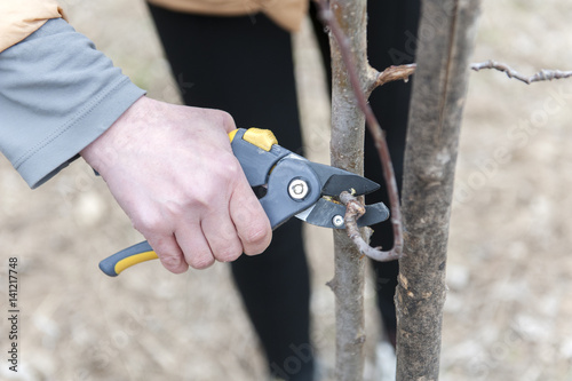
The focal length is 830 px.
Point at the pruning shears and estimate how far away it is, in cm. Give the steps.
Position in the image: (280, 192)
Endpoints: (100, 263), (376, 183)
Span in the image = sqrt((376 - 100)^2 + (263 - 183)^2) = 287 px
True span: about 19.5 cm
Depth = focal length * true span / span in the image = 830 * 19.5 / 287 = 56.4 cm
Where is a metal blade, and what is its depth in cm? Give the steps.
Position in the image: (339, 209)
Endpoints: (295, 215), (388, 214)
Span in the image = sqrt((388 - 295)^2 + (215 - 214)^2) = 93 px
True span: about 6.2 cm
Depth = focal length * true span / span in the image = 830 * 6.2 / 93 = 55.3 cm
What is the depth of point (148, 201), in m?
0.525
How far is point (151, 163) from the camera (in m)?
0.523
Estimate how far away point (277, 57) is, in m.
0.705
